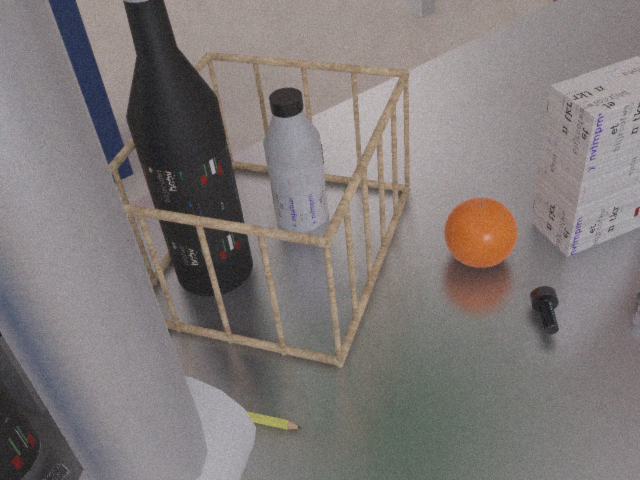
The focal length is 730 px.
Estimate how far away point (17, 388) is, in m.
0.60
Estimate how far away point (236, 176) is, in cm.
82.8
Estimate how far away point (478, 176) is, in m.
0.79
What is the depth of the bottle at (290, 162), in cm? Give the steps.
Real size: about 5.3 cm
Opposite edges: (267, 165), (322, 159)
Size in pixels = sqrt((322 - 267)^2 + (165 - 159)^2) = 55 px
Depth = focal length * real size / size in pixels = 730 * 5.3 / 55 = 70.3 cm
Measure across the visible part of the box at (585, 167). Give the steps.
Real size: about 16.6 cm
Opposite edges: (585, 74), (585, 249)
Size in pixels = 249 - 74 = 175 px
